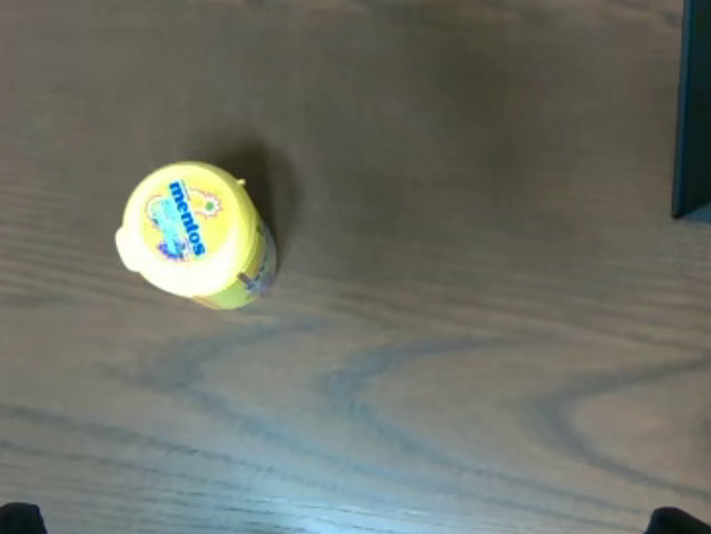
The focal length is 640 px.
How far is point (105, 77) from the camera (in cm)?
36.6
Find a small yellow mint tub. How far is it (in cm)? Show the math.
Position in the image: (195, 243)
Edges: (180, 294), (224, 172)
Size in the image = sqrt((224 - 180)**2 + (294 - 172)**2) = 130 px
Real size ~ 5.4 cm
Depth = focal length * real size / size in the image = 640 * 5.4 / 130 = 26.6 cm
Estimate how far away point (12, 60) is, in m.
0.369
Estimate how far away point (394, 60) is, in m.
0.362
